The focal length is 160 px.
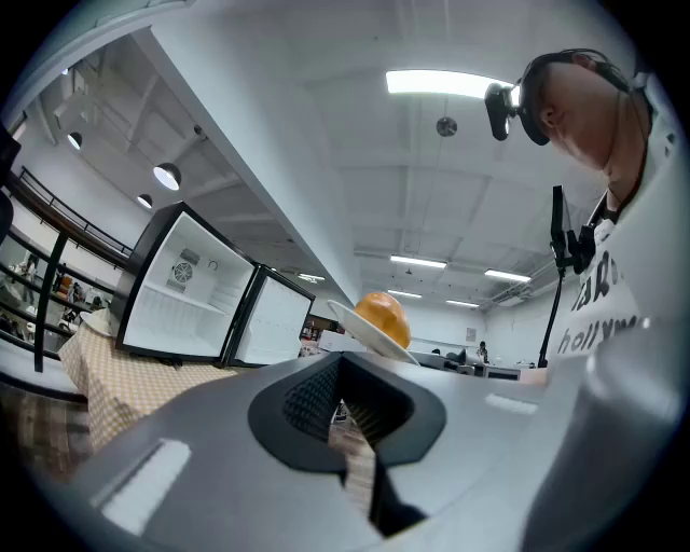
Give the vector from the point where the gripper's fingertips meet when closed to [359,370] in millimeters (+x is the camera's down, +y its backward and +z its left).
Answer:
(3, 23, -1)

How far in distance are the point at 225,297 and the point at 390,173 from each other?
10.004 ft

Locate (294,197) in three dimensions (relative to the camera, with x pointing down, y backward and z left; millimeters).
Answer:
(-1042, -2042, 674)

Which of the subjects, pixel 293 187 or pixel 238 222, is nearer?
pixel 293 187

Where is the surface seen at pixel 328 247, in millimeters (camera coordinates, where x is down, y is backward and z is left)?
(-555, -3302, 335)

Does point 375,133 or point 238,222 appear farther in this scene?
point 238,222

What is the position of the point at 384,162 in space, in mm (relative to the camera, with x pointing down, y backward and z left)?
(-1927, -2430, -682)

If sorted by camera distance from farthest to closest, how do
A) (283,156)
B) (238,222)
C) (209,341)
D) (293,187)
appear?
1. (238,222)
2. (293,187)
3. (283,156)
4. (209,341)

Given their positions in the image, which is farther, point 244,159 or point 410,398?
point 244,159

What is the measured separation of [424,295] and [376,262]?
2.627 metres

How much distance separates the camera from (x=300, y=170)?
2.008 meters

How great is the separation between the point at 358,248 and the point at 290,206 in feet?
10.376

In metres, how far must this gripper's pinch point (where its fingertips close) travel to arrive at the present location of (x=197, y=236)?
0.687

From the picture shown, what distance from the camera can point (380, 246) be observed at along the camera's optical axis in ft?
15.100

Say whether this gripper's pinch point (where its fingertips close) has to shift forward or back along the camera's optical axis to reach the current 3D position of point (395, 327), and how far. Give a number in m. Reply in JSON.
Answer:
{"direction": "forward", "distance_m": 0.082}

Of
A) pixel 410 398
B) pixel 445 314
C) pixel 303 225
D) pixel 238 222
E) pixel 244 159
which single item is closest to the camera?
pixel 410 398

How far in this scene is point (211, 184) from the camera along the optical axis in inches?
126.01

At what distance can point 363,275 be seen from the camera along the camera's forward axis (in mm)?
6179

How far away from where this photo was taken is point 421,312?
613.8cm

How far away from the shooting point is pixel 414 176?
8.168 ft

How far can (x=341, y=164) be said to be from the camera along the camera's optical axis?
268.8 centimetres

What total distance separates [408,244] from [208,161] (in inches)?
207.58

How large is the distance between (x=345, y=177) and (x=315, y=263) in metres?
1.831

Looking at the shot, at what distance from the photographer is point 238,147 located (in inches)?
43.09

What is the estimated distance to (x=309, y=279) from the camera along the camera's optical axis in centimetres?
619.3

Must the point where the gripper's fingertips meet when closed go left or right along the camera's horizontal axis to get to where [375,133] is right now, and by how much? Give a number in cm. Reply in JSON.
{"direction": "right", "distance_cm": 46.9}

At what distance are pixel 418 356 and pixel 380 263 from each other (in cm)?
504.5
